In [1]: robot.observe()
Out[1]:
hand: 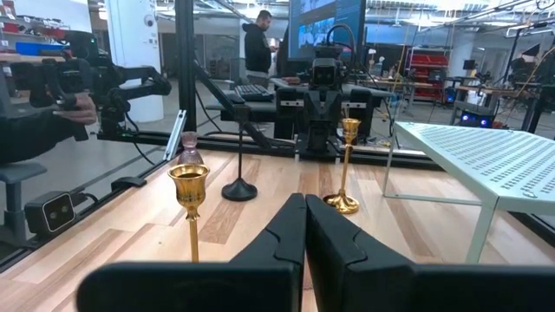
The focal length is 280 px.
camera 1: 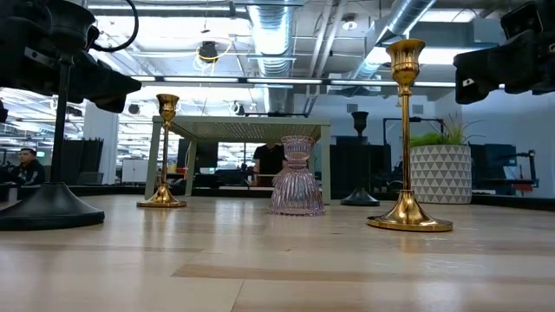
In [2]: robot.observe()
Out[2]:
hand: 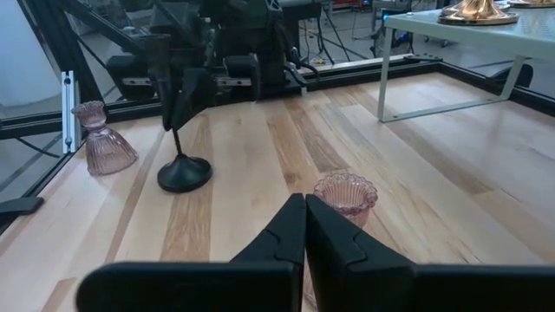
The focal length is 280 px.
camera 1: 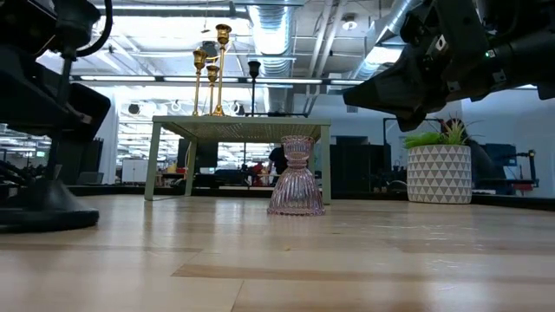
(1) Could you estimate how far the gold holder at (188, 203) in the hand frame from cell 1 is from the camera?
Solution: 0.231 m
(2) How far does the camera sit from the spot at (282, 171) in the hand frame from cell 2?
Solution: 0.355 m
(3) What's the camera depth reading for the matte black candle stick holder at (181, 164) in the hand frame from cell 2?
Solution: 0.355 m
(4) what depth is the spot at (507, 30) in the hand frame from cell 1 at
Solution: 3.706 m
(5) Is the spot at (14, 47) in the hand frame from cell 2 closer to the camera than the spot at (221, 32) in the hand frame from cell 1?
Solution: yep
